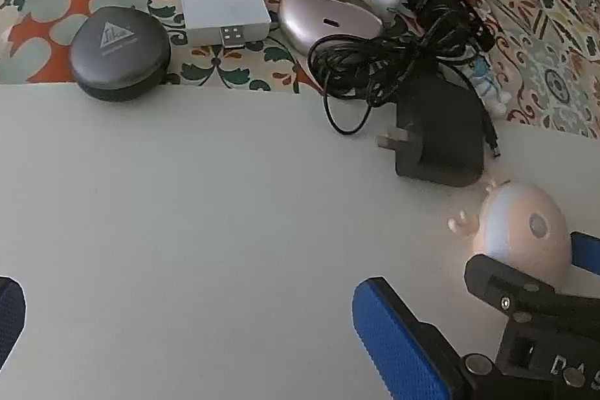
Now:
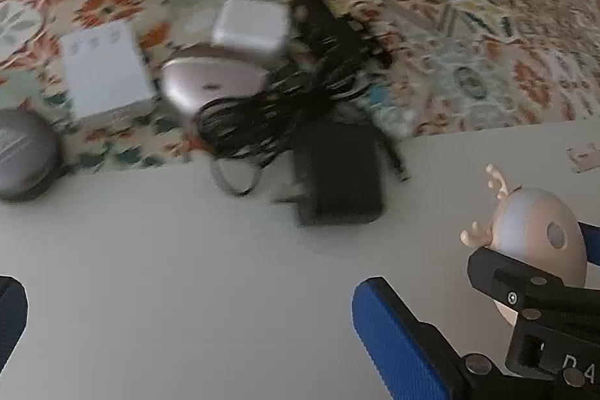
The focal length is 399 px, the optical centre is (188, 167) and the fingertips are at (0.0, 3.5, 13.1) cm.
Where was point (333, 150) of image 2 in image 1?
[442, 106]
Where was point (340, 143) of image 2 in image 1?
[450, 100]
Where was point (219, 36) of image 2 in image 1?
out of view
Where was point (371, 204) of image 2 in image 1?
[475, 165]
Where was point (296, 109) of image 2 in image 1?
[409, 61]
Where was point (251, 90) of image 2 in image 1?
[368, 34]
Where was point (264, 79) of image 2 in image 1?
[379, 28]
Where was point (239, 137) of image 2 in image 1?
[351, 77]
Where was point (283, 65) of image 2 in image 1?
[394, 23]
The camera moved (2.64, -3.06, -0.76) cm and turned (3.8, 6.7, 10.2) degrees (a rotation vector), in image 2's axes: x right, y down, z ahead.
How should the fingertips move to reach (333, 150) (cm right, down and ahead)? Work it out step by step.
In image 1: (442, 106)
Lens distortion: too large to triangulate
Estimated depth: about 18.9 cm
Right of the camera: about 7.2 cm
Down from the camera: about -0.9 cm
Offset = (right, down, depth) - fingertips = (7.2, -0.9, 18.9) - (0.0, 3.5, 13.1) = (7.2, -4.4, 5.8) cm
Would closing now pinch that exact spot? no
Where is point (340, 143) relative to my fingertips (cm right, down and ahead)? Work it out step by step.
In image 1: (450, 100)
Lens distortion: too large to triangulate
Estimated depth: about 19.1 cm
Right of the camera: about 7.6 cm
Down from the camera: about -1.2 cm
Offset = (right, down, depth) - fingertips = (7.6, -1.2, 19.1) - (0.0, 3.5, 13.1) = (7.6, -4.7, 6.0) cm
Would closing now pinch that exact spot? no
